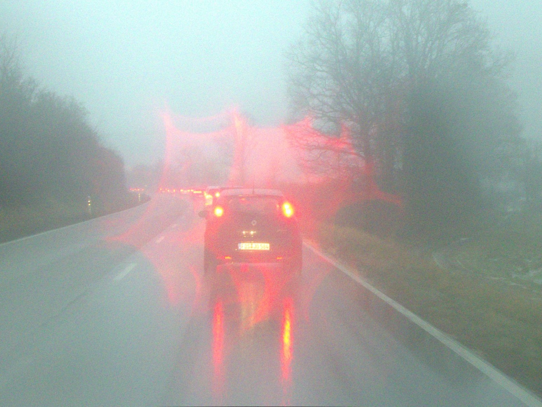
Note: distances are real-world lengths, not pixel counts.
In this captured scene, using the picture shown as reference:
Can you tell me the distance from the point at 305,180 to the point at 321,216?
24.6 inches

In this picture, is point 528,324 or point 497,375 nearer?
point 497,375

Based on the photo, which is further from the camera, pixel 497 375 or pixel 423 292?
pixel 423 292

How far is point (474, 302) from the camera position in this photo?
581 inches

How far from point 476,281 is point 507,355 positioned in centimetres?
722

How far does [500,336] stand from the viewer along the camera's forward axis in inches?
461

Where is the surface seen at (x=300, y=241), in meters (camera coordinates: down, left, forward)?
(0.60, -0.47, 18.49)

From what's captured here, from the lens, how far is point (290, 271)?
18520 millimetres

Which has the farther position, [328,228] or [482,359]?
[328,228]

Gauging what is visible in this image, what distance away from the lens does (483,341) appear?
1152 cm

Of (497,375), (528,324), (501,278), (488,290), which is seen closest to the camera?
(497,375)

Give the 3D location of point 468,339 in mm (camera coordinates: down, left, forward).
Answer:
(1361, -1998, 11773)

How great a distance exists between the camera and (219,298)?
1852 centimetres

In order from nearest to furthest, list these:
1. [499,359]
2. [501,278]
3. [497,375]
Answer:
[497,375] → [499,359] → [501,278]

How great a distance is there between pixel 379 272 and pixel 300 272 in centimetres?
227

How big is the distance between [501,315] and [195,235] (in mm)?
6675

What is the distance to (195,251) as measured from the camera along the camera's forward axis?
1839cm

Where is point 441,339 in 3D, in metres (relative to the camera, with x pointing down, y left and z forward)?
(1.38, -1.75, 11.91)

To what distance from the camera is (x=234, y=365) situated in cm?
1835

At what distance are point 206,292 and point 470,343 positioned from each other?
7.47 m

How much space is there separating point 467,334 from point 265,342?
691cm

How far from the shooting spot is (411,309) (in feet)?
46.5

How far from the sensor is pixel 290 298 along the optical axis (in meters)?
18.5
